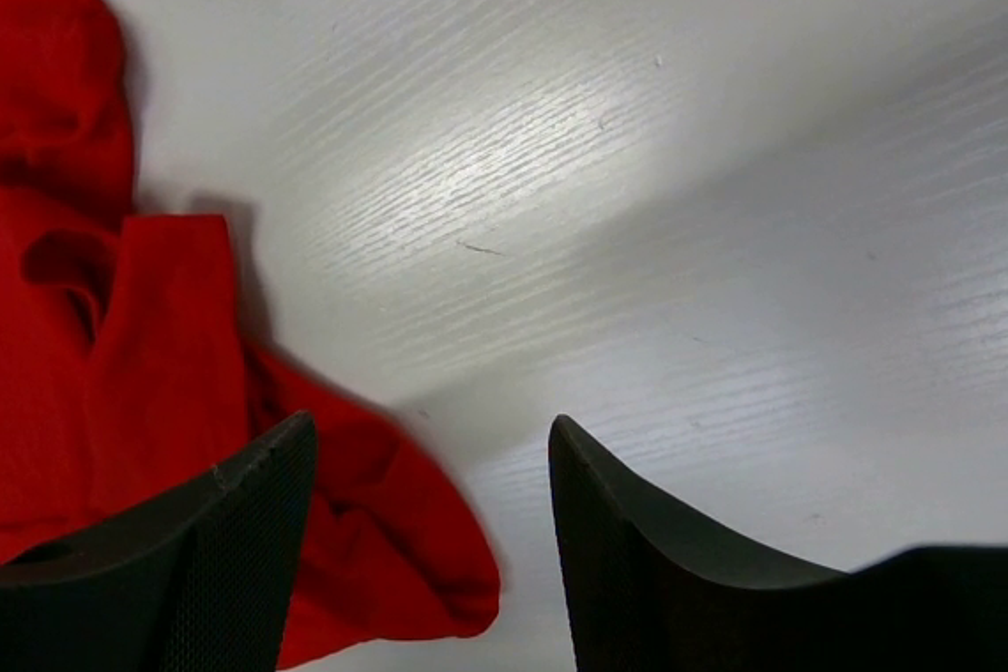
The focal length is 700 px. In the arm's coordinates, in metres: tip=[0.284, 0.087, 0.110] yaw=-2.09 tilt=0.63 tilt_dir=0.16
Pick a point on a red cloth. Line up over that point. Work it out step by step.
Red cloth: pixel (66, 370)
Going straight down, the gripper lands at: (564, 296)
Offset right in the picture ≈ -0.226 m
Offset up in the picture ≈ -0.060 m
Picture right, in the arm's axes = (cos(yaw), sin(yaw)) = (cos(-2.09), sin(-2.09)) = (-0.496, -0.868)
Picture up, in the arm's axes = (-sin(yaw), cos(yaw)) = (0.868, -0.496)
Move = offset right × picture right + offset up × picture up = -0.226 × (-0.496, -0.868) + (-0.060) × (0.868, -0.496) = (0.060, 0.226) m
Target = tip + move = (0.284, 0.087) + (0.060, 0.226) = (0.344, 0.313) m
Distance to move = √(0.060² + 0.226²) = 0.234 m
Already lined up (within 0.02 m)? 0.234 ≥ 0.02, so no
